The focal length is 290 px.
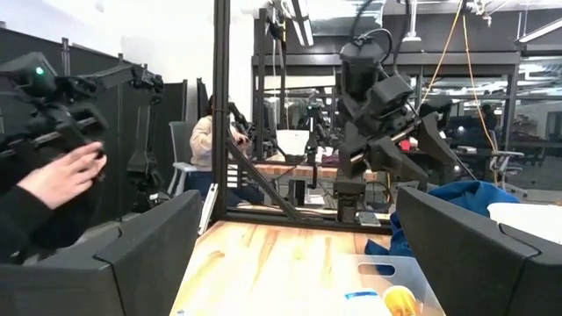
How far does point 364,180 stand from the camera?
2.405 ft

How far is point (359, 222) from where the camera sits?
0.77m

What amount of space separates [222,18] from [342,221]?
0.63 metres

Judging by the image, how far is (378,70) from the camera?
422mm

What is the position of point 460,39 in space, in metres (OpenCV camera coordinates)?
(2.601, -1.706, 4.068)

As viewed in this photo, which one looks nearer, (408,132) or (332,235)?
(408,132)

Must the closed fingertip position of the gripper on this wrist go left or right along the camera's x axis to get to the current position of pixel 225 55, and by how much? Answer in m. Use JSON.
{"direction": "left", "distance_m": 0.158}

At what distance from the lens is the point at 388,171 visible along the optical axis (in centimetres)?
40.7

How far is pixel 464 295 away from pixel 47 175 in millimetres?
559

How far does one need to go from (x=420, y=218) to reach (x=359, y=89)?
0.38 m

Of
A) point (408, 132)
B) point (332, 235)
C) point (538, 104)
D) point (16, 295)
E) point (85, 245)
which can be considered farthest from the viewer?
point (538, 104)

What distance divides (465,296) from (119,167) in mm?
3370

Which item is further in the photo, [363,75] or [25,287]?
[363,75]

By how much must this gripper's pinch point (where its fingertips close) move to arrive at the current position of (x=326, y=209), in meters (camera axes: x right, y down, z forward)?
(0.129, 0.136, 0.749)

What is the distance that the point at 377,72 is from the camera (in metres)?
0.42

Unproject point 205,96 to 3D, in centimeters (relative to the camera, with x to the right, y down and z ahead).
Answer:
(-94.1, -78.1, 362.0)

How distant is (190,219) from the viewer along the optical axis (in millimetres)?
97

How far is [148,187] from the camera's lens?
33.66 inches

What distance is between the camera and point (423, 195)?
0.317ft

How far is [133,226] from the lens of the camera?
0.247 feet

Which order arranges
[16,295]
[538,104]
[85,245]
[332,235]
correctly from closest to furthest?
[16,295]
[85,245]
[332,235]
[538,104]

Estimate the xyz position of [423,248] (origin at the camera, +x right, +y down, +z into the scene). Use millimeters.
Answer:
(46, 29, 91)

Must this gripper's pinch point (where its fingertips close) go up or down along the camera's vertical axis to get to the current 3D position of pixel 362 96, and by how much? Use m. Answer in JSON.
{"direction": "up", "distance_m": 0.114}

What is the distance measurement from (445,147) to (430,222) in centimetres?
34.9

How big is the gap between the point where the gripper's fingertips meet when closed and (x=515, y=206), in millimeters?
524

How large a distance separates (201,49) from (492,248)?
12.929ft

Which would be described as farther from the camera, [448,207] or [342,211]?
[342,211]
